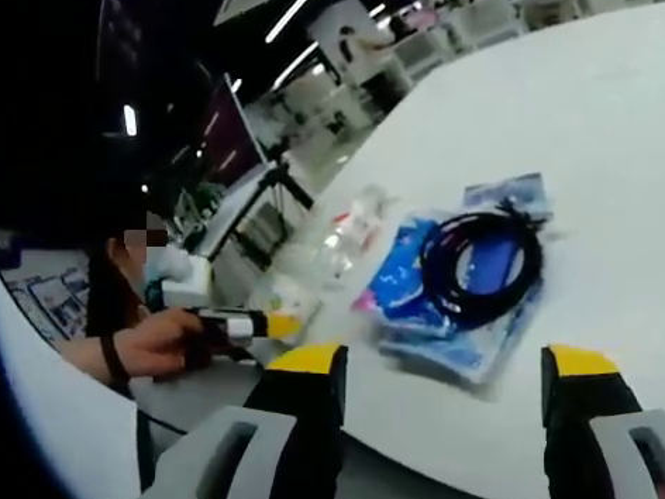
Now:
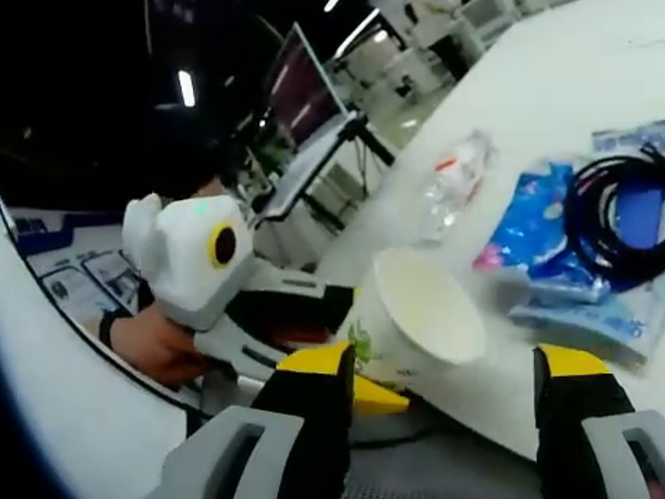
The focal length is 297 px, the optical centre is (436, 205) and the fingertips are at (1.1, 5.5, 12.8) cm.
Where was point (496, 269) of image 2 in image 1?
[369, 311]
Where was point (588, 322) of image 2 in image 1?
[432, 354]
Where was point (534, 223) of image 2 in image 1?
[405, 271]
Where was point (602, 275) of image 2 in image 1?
[449, 316]
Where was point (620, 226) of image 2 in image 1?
[471, 274]
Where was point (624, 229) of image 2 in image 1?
[474, 276]
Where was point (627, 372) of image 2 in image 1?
[473, 395]
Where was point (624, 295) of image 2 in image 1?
[469, 332]
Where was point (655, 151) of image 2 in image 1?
[511, 206]
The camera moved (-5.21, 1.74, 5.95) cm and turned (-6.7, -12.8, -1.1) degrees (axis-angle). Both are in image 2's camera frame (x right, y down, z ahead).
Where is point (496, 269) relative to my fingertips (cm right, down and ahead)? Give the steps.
In image 1: (369, 311)
Lens distortion: too large to triangulate
Depth by eye ≈ 22.3 cm
Right of the camera ≈ 4.6 cm
Down from the camera ≈ 5.0 cm
From the fingertips = (right, down, depth) - fingertips = (4.6, 5.0, 22.3) - (1.1, 5.5, 12.8) = (3.5, -0.5, 9.5) cm
Between the fingers? no
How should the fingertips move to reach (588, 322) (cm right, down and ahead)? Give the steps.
In image 1: (432, 354)
Lens distortion: too large to triangulate
Depth by eye ≈ 15.7 cm
Right of the camera ≈ 9.4 cm
Down from the camera ≈ 7.2 cm
From the fingertips = (right, down, depth) - fingertips = (9.4, 7.2, 15.7) - (1.1, 5.5, 12.8) = (8.3, 1.7, 2.9) cm
Between the fingers? no
